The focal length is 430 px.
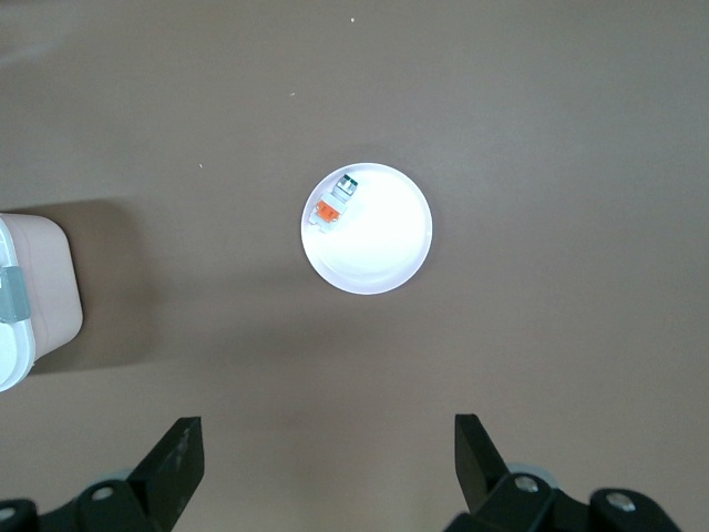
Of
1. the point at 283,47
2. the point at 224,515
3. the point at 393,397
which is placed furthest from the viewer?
the point at 224,515

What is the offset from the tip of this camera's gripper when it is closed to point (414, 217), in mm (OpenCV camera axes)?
(93, -130, 444)

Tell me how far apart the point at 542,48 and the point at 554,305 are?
0.356 meters

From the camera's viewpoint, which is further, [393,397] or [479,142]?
[393,397]

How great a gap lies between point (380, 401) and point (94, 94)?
61.6 centimetres

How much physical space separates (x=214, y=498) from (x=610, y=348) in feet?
2.163

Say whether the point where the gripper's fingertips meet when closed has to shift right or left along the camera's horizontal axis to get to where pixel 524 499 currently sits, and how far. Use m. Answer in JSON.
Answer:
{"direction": "right", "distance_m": 0.050}

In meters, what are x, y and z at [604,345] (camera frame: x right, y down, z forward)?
(0.363, 0.114, 0.624)

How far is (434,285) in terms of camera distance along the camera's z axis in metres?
0.625

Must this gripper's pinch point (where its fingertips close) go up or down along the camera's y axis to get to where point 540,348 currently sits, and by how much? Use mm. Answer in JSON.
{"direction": "down", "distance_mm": 60}

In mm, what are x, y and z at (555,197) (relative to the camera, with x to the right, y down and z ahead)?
(279, -98, 600)

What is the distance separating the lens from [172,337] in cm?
65.6

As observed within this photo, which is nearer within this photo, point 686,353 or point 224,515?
point 686,353

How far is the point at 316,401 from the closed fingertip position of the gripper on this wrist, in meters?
0.518

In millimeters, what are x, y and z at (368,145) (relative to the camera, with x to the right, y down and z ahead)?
(16, -172, 604)

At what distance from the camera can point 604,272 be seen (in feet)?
2.002

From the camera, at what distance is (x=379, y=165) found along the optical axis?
59.0 centimetres

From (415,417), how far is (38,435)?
61.1 cm

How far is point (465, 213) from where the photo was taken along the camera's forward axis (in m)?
0.609

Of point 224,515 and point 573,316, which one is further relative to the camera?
point 224,515

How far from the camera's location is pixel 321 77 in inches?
23.41

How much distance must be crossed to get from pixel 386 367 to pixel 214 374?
26.5cm

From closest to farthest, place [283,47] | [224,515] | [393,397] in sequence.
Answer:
[283,47]
[393,397]
[224,515]

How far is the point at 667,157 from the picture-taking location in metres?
0.585

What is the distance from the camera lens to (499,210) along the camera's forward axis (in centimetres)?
60.6

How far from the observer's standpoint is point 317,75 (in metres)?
0.595

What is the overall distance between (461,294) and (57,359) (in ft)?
2.089
